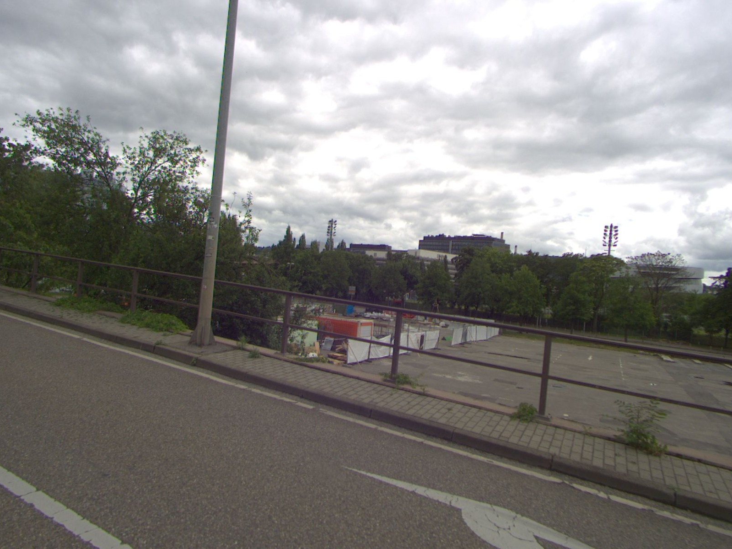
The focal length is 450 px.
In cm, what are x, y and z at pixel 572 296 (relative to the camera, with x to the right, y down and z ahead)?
(3318, 347, 7231)

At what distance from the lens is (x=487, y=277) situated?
78.1 m

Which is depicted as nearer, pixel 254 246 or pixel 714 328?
pixel 254 246

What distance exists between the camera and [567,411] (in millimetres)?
24773

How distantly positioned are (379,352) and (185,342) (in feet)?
95.5

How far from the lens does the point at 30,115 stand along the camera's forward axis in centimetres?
1243

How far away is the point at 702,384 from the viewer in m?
40.2

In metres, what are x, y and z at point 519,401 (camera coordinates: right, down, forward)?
(8.99, 7.13, 26.08)

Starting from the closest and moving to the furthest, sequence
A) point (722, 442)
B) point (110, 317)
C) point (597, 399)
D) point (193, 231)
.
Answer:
1. point (110, 317)
2. point (193, 231)
3. point (722, 442)
4. point (597, 399)

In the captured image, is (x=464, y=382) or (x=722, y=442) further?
(x=464, y=382)

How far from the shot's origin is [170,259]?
10358 mm

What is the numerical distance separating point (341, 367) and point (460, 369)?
10.0 meters

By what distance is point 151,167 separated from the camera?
1318cm

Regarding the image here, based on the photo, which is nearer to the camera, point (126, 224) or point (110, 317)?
point (110, 317)

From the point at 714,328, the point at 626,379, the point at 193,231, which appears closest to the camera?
the point at 193,231

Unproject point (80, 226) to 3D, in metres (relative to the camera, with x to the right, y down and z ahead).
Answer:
(-7.95, -1.29, 12.65)

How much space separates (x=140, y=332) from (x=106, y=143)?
265 inches

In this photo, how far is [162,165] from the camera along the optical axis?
13.3 metres

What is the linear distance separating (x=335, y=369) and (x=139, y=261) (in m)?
20.5

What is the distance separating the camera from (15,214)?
18794mm

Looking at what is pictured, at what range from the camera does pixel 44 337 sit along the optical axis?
24.4 ft

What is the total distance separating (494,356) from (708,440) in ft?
76.7

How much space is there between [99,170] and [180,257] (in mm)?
5433
